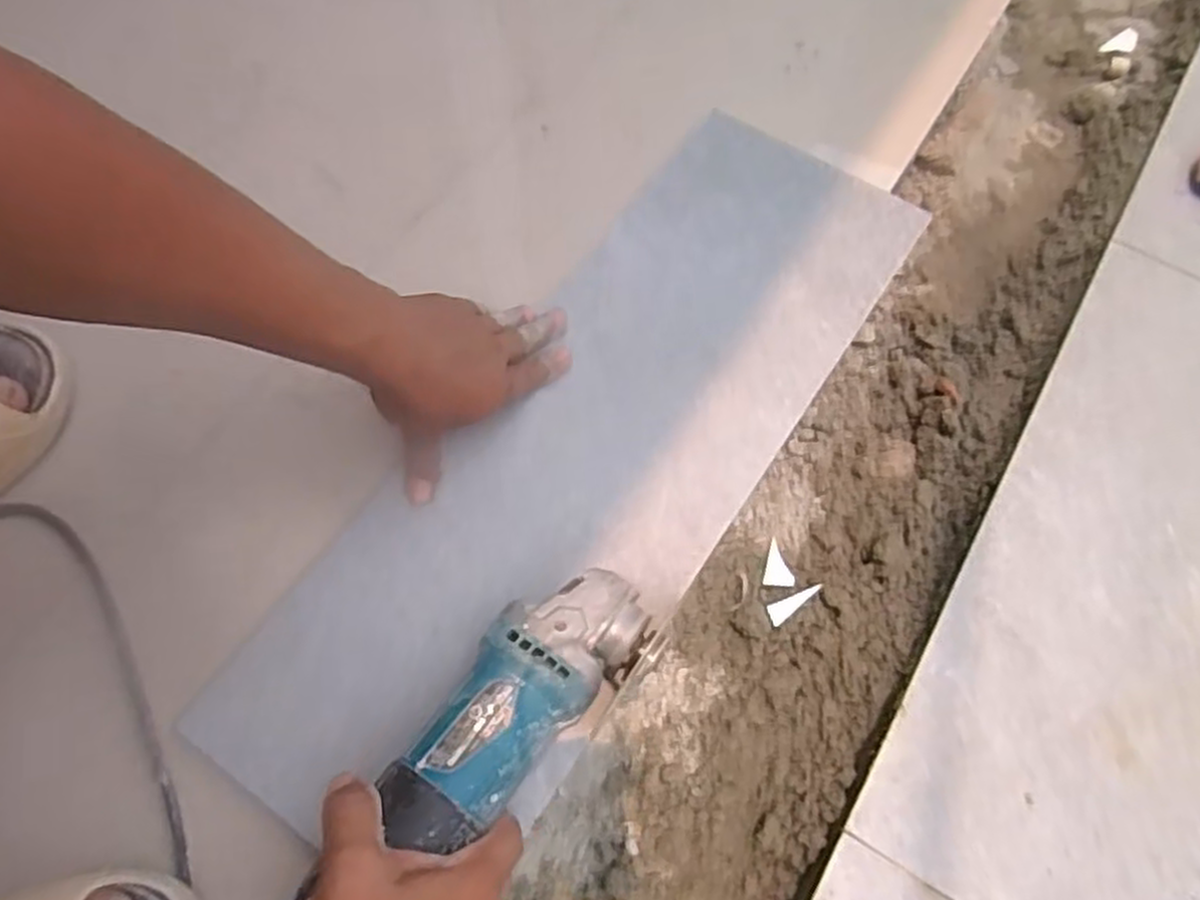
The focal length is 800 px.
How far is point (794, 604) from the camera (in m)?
0.633
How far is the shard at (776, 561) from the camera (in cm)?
66.3
